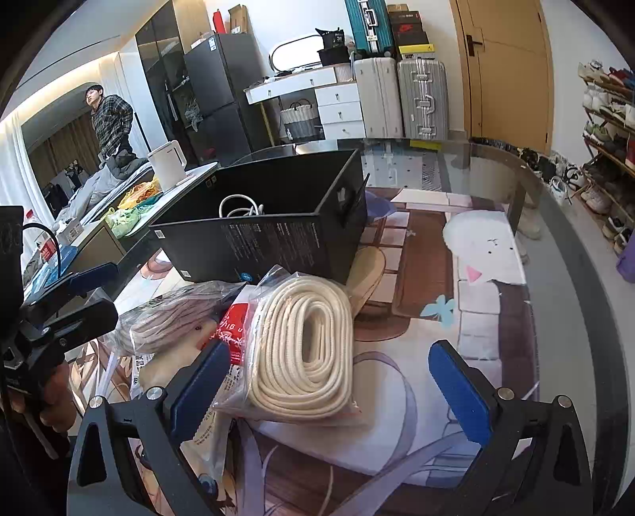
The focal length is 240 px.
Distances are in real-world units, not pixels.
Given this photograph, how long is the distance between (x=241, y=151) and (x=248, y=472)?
251.0 centimetres

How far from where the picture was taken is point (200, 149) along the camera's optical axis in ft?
7.268

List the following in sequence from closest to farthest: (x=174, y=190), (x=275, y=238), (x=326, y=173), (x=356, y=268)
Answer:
(x=275, y=238) → (x=356, y=268) → (x=326, y=173) → (x=174, y=190)

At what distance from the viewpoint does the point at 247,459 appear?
0.104m

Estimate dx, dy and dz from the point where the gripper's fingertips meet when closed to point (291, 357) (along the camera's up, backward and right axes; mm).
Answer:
(-4, 16, -20)

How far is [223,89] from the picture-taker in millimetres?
1573

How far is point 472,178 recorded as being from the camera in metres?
0.321

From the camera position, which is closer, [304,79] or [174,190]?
[174,190]

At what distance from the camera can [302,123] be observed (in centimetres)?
178.4

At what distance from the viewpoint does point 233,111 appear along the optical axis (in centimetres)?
173.8

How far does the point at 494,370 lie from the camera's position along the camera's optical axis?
0.376 feet

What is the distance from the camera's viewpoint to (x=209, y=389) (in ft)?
0.280

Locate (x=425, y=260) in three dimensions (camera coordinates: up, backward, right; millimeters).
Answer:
(11, -190, 78)

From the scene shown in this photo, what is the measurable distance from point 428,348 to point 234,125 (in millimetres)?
2445

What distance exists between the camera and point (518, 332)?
0.414 feet

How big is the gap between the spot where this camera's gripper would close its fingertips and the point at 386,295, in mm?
63

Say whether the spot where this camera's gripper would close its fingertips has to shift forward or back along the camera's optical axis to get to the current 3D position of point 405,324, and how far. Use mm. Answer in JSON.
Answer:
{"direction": "forward", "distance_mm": 24}

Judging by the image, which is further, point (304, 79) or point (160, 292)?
point (304, 79)

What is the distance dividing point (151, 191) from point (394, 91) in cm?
167.8

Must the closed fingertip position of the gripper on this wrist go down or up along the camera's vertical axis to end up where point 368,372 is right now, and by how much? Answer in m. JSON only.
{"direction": "down", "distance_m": 0.021}

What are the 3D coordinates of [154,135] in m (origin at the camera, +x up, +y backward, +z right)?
(1.803, -2.144, -2.266)

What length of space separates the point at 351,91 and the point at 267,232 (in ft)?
6.171

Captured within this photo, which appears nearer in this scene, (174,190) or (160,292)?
(160,292)

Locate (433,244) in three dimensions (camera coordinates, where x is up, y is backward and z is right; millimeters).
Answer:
(27, -202, 92)

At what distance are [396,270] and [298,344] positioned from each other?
10.6 cm

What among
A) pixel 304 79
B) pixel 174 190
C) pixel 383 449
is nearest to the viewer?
pixel 383 449

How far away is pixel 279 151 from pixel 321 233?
0.572m
